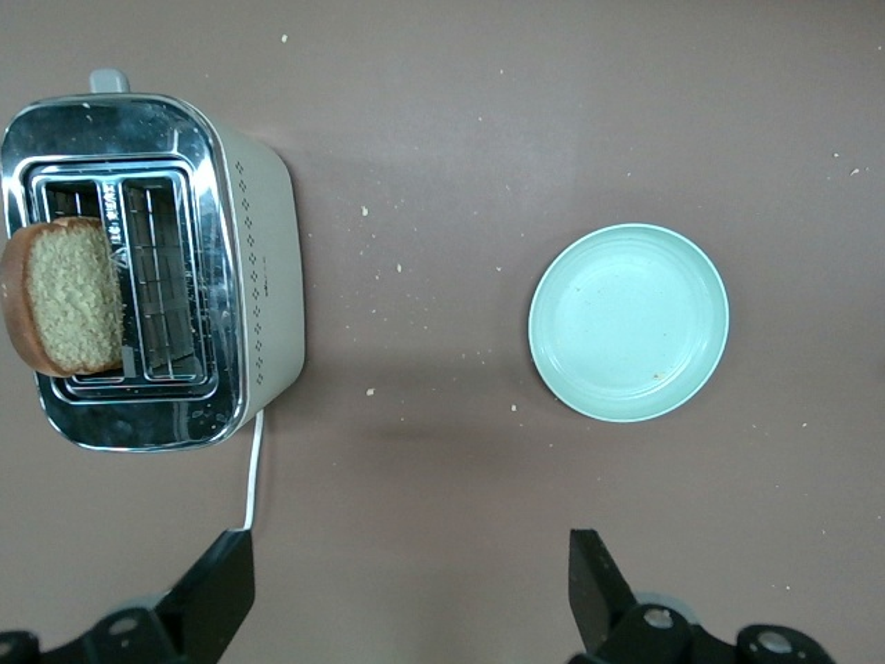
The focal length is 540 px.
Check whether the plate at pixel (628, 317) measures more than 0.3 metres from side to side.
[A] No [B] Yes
[A]
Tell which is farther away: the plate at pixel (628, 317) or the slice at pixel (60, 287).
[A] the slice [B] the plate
[B]
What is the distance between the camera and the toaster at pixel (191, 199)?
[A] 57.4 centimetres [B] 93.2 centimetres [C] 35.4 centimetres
[C]
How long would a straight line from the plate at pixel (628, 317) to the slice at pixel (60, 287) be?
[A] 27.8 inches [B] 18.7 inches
[B]
